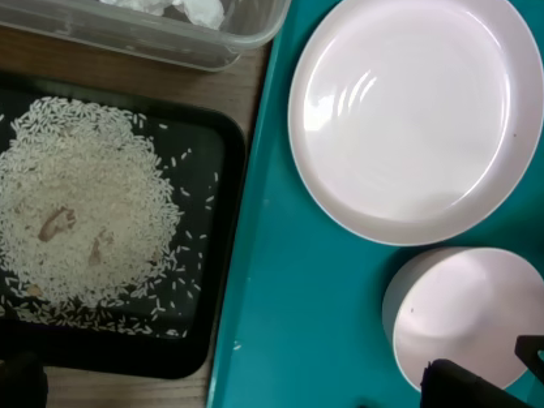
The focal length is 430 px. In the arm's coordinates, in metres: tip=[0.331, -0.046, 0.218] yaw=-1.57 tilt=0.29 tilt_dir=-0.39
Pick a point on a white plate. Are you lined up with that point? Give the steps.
White plate: at (419, 90)
Going straight down, the gripper lands at: (200, 215)
Offset right in the image ~ 0.158 m
Offset up in the image ~ 0.092 m
Image right, in the arm's axes = (cos(yaw), sin(yaw)) = (cos(-1.57), sin(-1.57)) = (0.001, -1.000)
Image up, in the arm's axes = (-sin(yaw), cos(yaw)) = (1.000, 0.001)
Move = offset right * image right + offset up * image up = 0.158 * (0.001, -1.000) + 0.092 * (1.000, 0.001) = (0.092, -0.158) m
Goal = tip + move = (0.331, -0.046) + (0.092, -0.158) = (0.423, -0.204) m
Length of the move = sqrt(0.092**2 + (-0.158)**2) = 0.183 m
Lined up (within 0.02 m)? 0.183 >= 0.02, so no
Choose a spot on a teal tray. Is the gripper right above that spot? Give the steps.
Teal tray: at (305, 366)
Going straight down, the gripper lands at: (200, 215)
Offset right in the image ~ 0.086 m
Offset up in the image ~ -0.127 m
Image right, in the arm's axes = (cos(yaw), sin(yaw)) = (cos(-1.57), sin(-1.57)) = (0.001, -1.000)
Image up, in the arm's axes = (-sin(yaw), cos(yaw)) = (1.000, 0.001)
Move = offset right * image right + offset up * image up = 0.086 * (0.001, -1.000) + (-0.127) * (1.000, 0.001) = (-0.127, -0.086) m
Goal = tip + move = (0.331, -0.046) + (-0.127, -0.086) = (0.204, -0.132) m
Length of the move = sqrt((-0.127)**2 + (-0.086)**2) = 0.153 m
Lined up (within 0.02 m)? 0.153 >= 0.02, so no
